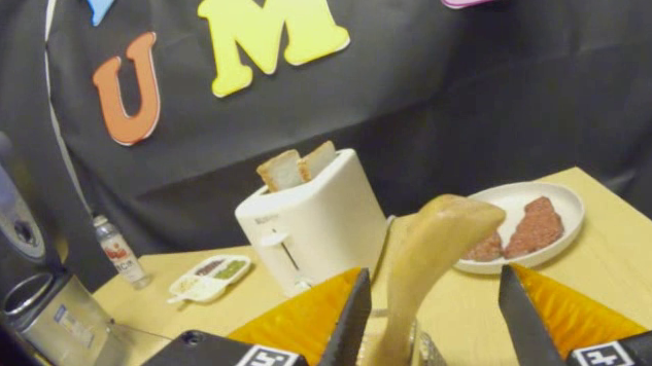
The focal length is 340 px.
> What's the 3D distance the spot at (584, 289) to the spot at (390, 352), in m? Tell me briefly.
~0.205 metres
> ok so the spot at (544, 153) and the spot at (390, 352), which one is further away from the camera in this shot
Tell me briefly.
Farther: the spot at (544, 153)
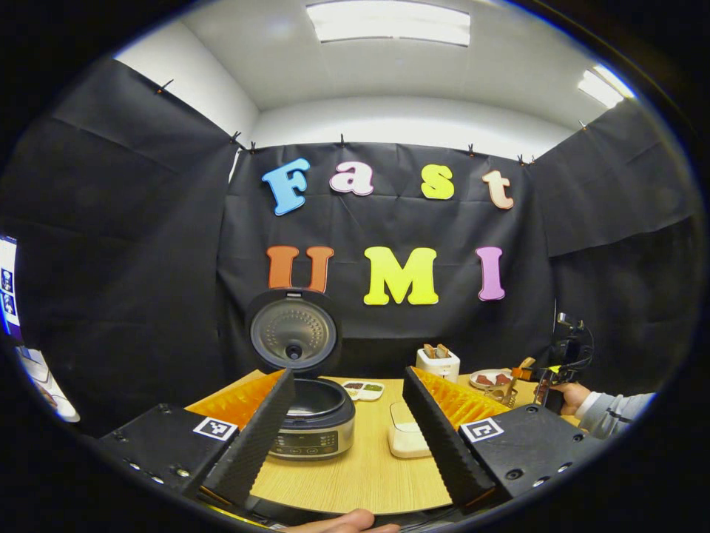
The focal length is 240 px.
> What's the 3D distance the spot at (322, 353) to the spot at (255, 145), in m? Tell me briefly.
~1.387 metres
> ok so the spot at (441, 384) and the spot at (322, 353), which one is further away from the camera in this shot
Tell me briefly.
Farther: the spot at (322, 353)
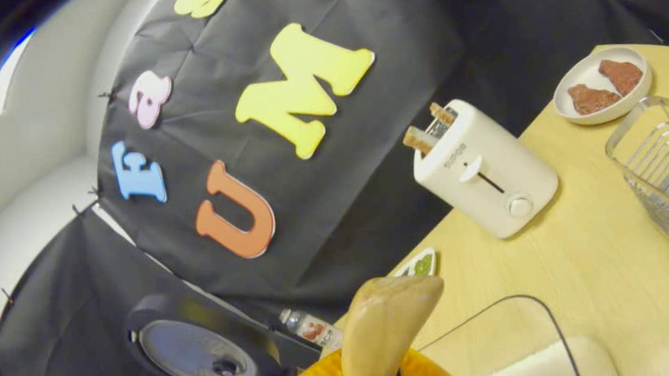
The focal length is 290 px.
> What's the 3D distance the spot at (173, 192) to the spot at (478, 282), in m? Tell me briefly.
~0.990 metres
> ok so the spot at (382, 313) and the spot at (295, 83), which one is further away from the camera in this shot
Tell me briefly.
Farther: the spot at (295, 83)
